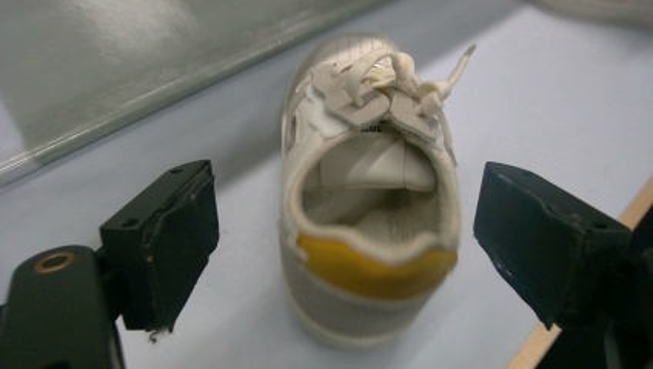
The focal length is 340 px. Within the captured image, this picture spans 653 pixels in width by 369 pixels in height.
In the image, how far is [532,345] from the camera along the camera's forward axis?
15.1 centimetres

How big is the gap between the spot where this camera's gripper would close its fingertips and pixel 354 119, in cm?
1.9

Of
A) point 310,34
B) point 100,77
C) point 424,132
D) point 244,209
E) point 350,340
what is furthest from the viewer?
point 310,34

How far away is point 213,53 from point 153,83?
42 millimetres

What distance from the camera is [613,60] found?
0.834 ft

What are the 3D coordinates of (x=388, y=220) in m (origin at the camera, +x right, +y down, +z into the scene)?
(0.027, 0.015, 0.144)

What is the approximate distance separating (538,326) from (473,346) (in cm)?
3.5

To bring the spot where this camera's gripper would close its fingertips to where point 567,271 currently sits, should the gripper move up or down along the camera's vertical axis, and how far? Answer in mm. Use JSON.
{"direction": "down", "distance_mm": 23}

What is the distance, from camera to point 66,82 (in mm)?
190

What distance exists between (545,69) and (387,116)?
0.646 feet

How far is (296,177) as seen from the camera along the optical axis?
112 mm

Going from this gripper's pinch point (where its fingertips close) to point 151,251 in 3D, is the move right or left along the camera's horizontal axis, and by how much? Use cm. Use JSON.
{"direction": "left", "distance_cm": 4.0}

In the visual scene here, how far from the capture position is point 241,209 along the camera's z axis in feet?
0.550

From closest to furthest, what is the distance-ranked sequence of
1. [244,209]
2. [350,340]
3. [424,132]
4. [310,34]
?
[424,132] → [350,340] → [244,209] → [310,34]

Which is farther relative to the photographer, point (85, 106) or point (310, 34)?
point (310, 34)

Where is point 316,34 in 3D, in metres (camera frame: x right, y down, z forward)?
(-0.007, -0.105, 0.232)

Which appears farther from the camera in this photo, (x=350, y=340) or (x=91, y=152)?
(x=91, y=152)

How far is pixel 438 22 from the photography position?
0.831ft

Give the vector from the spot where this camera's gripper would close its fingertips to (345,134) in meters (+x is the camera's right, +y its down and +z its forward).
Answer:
(0.002, -0.012, 0.006)

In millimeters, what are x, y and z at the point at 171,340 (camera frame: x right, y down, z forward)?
(-66, 66, 141)

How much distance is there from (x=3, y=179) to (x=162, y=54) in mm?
107

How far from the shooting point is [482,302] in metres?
0.158

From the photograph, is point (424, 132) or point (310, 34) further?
point (310, 34)

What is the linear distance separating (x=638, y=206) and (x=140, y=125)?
0.290 metres

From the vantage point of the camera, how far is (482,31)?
0.835 ft

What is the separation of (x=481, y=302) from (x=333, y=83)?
12.2 centimetres

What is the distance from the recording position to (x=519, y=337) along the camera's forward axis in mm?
153
